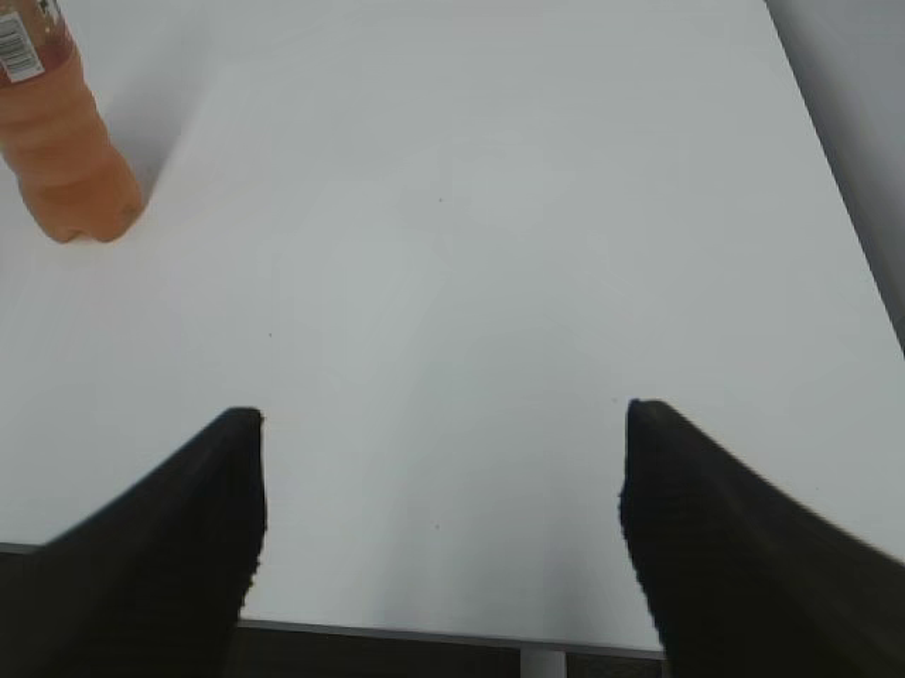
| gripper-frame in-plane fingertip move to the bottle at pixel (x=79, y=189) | left 205 mm; down 28 mm |
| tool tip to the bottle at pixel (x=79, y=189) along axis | 298 mm |
